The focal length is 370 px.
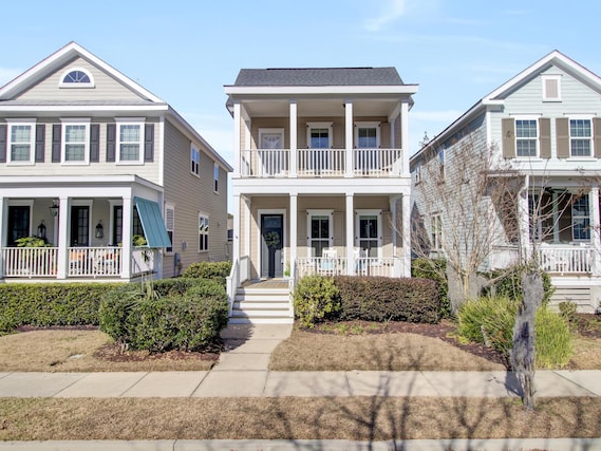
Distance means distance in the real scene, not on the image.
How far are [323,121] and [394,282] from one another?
7.15m

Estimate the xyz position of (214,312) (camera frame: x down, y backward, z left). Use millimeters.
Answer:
(1661, -7121, 1640)

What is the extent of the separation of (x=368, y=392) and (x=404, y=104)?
31.1 ft

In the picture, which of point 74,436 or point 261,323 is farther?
point 261,323

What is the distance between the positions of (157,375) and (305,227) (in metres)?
8.56

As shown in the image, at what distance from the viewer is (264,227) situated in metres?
14.1

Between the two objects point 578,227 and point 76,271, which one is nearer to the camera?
point 76,271

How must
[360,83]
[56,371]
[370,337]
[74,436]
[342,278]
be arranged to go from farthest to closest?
[360,83]
[342,278]
[370,337]
[56,371]
[74,436]

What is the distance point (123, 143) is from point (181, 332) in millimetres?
9475

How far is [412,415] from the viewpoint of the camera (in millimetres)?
4498

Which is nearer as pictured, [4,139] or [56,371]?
[56,371]

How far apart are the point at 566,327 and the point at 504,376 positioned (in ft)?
6.47

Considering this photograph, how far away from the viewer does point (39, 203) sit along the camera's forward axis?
1419 cm

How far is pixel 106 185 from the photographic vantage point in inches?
433

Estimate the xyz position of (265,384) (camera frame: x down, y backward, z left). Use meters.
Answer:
(2.44, -5.67, 0.53)

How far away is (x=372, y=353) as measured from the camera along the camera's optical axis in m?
7.07

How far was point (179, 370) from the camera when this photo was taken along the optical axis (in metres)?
6.36

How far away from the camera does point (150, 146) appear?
13.6 metres

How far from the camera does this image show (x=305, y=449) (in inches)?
151

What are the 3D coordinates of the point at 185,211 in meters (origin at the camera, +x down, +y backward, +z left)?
(-0.60, -16.08, 4.98)

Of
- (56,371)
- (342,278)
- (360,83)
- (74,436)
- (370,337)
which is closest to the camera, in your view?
(74,436)

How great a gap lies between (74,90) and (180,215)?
19.9ft

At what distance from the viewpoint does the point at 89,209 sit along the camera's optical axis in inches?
552
